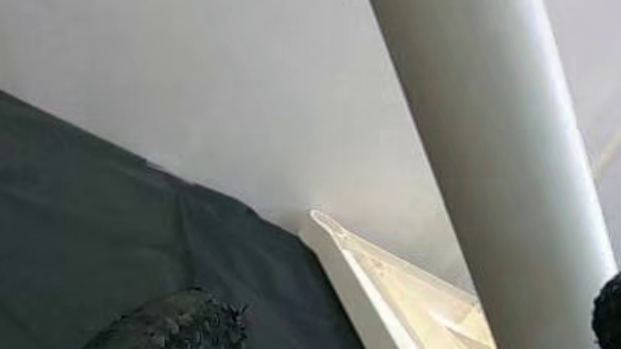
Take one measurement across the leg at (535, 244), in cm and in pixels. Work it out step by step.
Actual span: about 3.0 cm
Endpoints: (469, 269), (603, 220)
Apparent span = sqrt((603 - 469)^2 + (269 - 220)^2) = 143 px
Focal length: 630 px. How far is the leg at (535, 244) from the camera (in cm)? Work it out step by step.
Depth = focal length * actual span / apparent span = 630 * 3.0 / 143 = 13.2 cm
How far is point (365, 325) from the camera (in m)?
0.636
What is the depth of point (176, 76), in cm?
63.3
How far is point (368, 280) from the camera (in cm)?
71.1
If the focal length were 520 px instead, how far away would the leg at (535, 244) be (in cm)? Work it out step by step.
Depth = focal length * actual span / apparent span = 520 * 3.0 / 143 = 10.9 cm
